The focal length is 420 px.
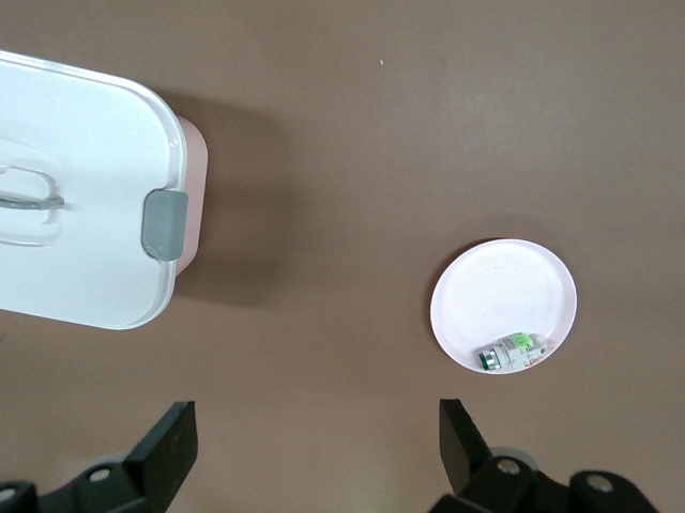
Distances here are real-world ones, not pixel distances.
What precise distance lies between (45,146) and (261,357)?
13.91 inches

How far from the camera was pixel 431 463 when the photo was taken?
0.610 metres

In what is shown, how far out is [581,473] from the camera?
0.098 meters

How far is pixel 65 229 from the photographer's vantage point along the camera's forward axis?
386 millimetres

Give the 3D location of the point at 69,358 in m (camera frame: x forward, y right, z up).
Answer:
(0.593, -0.399, -0.145)

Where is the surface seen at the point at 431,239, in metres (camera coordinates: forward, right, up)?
(0.529, 0.111, 0.023)

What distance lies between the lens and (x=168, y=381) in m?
0.595

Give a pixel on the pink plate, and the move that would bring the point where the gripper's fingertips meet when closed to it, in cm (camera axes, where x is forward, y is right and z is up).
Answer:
[503,290], offset (37.4, 21.7, 1.8)

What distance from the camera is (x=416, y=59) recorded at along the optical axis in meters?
0.476

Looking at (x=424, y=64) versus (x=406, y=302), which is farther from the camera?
(x=406, y=302)

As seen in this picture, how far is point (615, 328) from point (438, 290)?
248 mm

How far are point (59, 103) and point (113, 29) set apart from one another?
184mm

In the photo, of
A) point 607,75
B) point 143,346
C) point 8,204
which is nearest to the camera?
point 8,204

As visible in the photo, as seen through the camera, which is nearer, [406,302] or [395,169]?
[395,169]

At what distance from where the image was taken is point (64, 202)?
1.245 ft

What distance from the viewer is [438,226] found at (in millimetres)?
524

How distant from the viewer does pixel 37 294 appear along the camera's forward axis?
1.330 ft

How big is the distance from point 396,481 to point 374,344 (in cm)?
22.9
